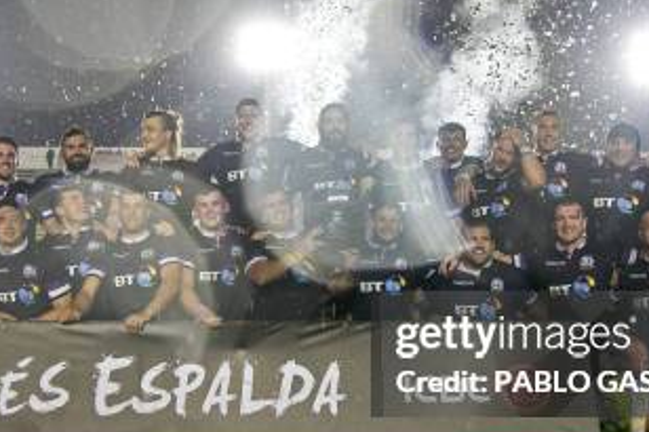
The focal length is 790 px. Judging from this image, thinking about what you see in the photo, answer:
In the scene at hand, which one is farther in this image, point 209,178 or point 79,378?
point 209,178

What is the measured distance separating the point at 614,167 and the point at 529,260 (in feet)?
3.95

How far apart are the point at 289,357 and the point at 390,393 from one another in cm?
75

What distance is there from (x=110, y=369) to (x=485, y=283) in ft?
10.2

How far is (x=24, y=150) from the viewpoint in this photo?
34609 mm

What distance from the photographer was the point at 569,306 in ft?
21.0

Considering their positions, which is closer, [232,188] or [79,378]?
[79,378]

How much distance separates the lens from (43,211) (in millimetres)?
6716

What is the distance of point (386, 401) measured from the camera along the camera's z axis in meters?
5.65

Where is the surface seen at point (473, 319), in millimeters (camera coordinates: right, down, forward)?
(1071, 753, 5912)

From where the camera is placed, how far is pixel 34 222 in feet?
21.8

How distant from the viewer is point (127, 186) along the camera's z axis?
6.76 metres

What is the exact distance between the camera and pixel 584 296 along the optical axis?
646 cm

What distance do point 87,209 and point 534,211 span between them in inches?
155

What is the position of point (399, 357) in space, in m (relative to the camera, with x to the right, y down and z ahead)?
(0.52, 1.00, 5.71)

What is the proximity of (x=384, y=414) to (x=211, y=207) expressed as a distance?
2.28 meters

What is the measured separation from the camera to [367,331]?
577 cm

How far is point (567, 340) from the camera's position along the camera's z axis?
234 inches

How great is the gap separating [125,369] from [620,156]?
4677 mm

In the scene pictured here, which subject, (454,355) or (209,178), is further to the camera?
(209,178)

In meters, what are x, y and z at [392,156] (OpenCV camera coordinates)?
(0.64, -0.56, 7.62)
